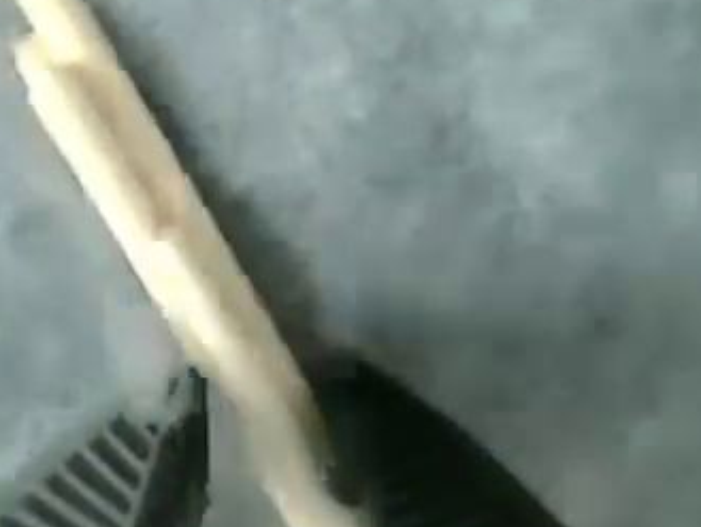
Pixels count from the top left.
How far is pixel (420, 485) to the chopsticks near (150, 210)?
~4.3 centimeters
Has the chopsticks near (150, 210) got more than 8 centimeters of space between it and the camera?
Yes
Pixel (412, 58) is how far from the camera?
~10.0 centimeters
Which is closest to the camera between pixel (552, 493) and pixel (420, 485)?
Pixel (420, 485)
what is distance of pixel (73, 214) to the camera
~11.5 centimeters
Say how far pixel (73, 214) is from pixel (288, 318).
~3.0 centimeters
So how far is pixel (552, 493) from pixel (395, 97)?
~5.8 centimeters
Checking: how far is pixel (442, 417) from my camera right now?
~11.8 centimeters
